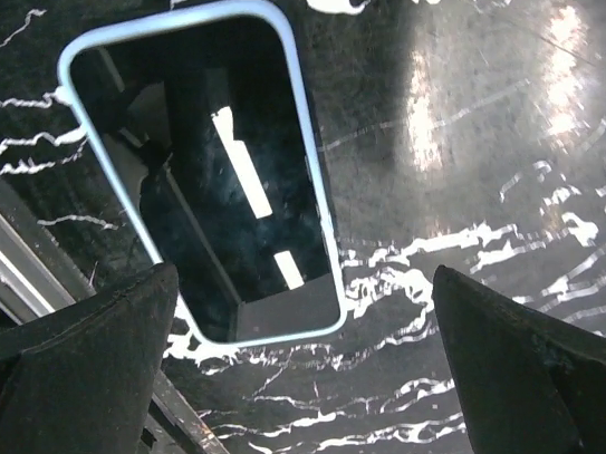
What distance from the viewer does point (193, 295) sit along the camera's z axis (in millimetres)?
212

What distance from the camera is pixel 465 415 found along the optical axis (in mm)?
121

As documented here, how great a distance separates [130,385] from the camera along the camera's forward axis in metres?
0.113

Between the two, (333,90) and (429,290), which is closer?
(333,90)

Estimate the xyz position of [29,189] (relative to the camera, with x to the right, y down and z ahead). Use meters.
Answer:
(-0.113, -0.016, 0.180)

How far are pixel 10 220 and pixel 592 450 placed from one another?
0.713ft

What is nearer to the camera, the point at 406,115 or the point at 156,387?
the point at 406,115

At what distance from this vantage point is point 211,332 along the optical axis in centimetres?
23.2

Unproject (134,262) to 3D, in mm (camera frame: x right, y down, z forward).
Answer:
(-78, 17, 204)

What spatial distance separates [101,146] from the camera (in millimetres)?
165

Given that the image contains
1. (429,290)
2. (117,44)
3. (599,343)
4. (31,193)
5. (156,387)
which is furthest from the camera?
(156,387)

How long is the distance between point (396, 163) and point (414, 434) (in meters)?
0.210

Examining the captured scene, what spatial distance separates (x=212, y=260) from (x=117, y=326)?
9.4 cm

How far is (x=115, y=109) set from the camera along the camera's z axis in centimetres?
15.7

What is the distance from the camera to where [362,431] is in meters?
0.293

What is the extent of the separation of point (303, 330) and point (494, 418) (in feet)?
0.452

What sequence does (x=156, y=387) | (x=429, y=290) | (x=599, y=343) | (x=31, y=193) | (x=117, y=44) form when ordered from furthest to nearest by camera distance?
(x=156, y=387), (x=429, y=290), (x=31, y=193), (x=117, y=44), (x=599, y=343)

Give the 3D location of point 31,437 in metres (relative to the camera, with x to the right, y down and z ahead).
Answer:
(-0.046, 0.036, 0.074)

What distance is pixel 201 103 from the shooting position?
0.511ft

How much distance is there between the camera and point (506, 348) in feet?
0.316

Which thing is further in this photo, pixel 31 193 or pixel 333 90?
pixel 31 193

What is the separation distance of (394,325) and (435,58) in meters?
0.137
